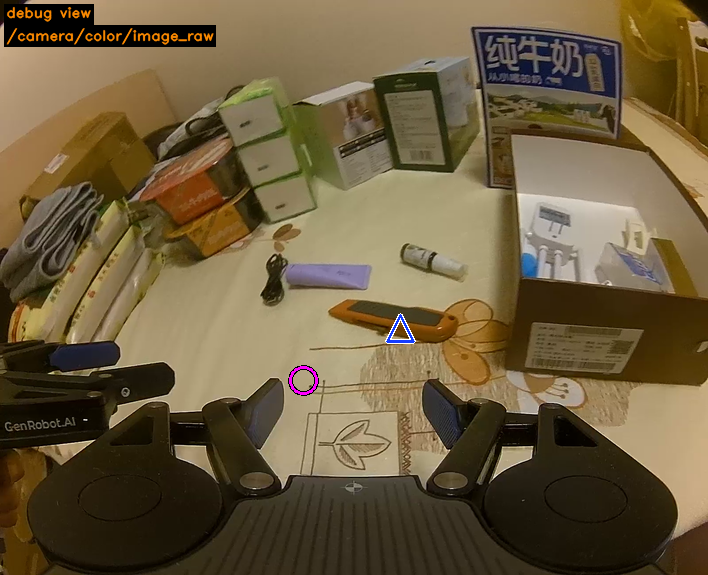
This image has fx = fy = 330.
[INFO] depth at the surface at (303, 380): 0.340m.
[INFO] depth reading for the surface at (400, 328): 0.341m.
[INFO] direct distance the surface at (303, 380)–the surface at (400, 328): 0.116m.
